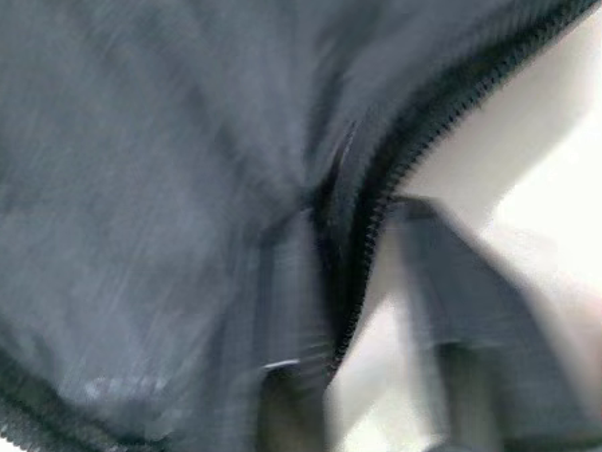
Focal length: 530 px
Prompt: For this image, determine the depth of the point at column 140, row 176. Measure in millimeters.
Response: The depth is 107 millimeters.

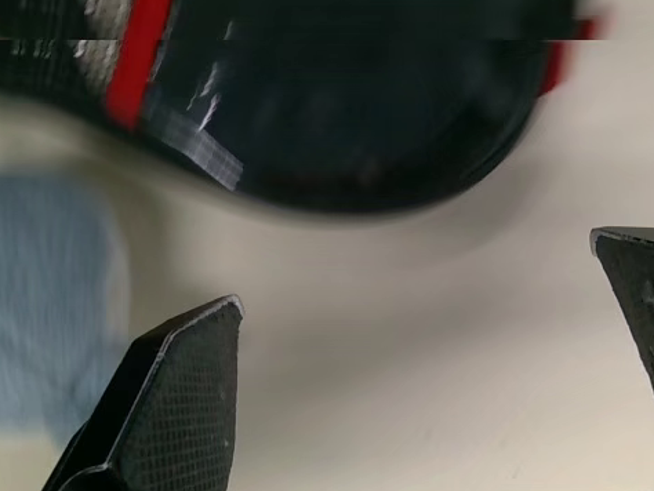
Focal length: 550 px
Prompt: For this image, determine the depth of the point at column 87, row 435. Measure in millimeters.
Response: The depth is 66 millimeters.

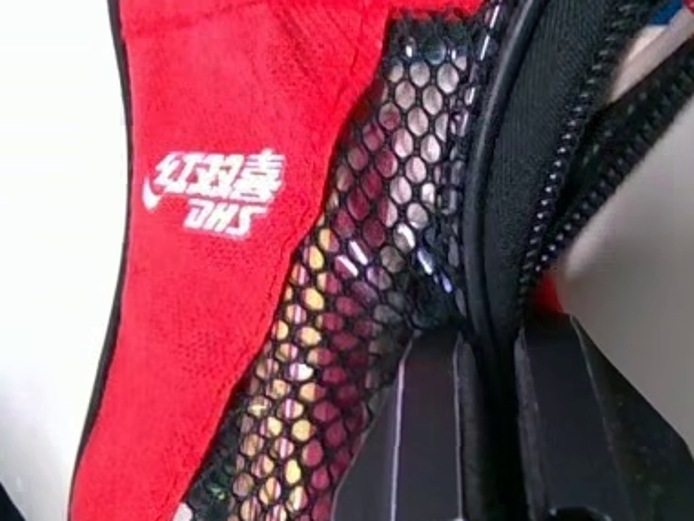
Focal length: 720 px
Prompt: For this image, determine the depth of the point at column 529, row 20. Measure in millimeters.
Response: The depth is 76 millimeters.

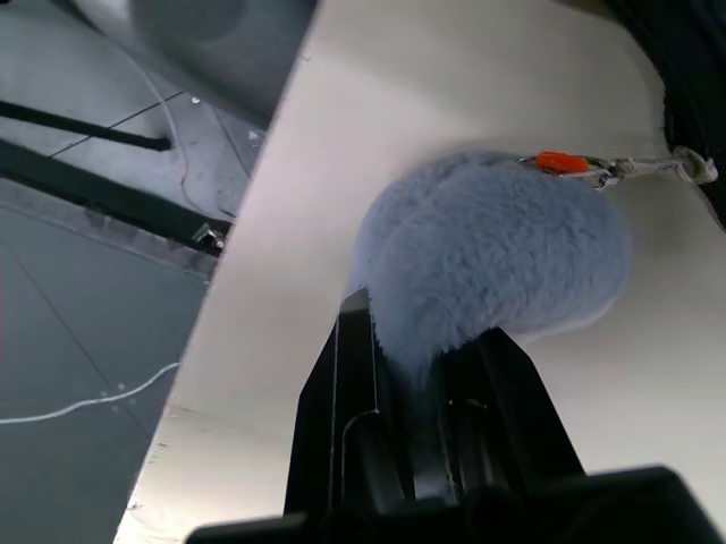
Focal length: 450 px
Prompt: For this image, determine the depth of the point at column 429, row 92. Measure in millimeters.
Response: The depth is 112 millimeters.

